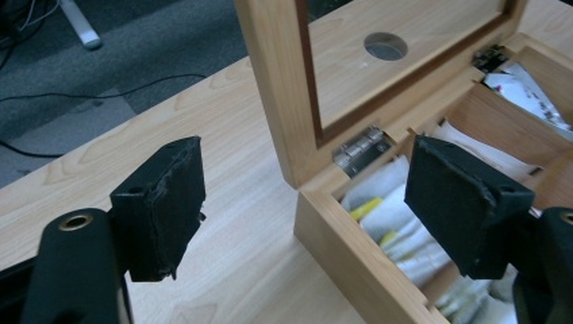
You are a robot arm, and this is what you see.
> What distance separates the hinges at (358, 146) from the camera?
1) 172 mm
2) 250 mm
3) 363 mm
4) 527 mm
1)
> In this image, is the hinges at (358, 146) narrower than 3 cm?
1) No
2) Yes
2)
